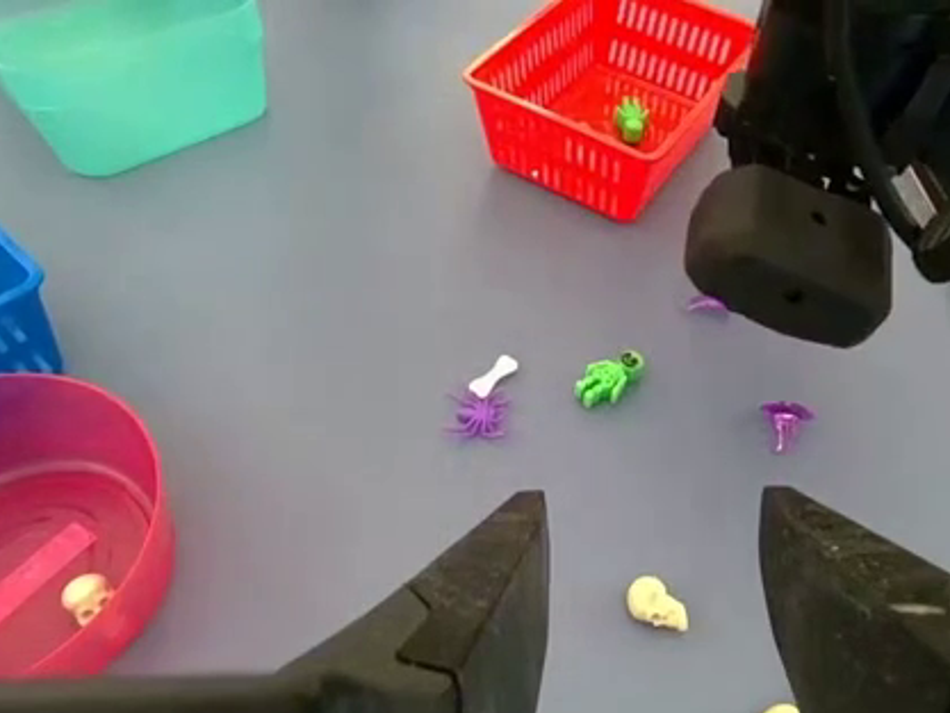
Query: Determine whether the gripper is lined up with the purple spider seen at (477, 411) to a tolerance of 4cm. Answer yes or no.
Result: No.
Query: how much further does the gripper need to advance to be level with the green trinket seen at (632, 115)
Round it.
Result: 38cm or so.
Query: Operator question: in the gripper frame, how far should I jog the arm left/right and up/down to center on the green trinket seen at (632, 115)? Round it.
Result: Aligning the claw with the green trinket seen at (632, 115) in the tool frame takes 2cm to the right and 6cm up.
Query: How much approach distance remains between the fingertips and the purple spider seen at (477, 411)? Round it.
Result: The purple spider seen at (477, 411) is 21cm ahead.
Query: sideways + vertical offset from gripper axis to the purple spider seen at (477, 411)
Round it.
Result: The gripper should go 5cm to the left and 6cm down.
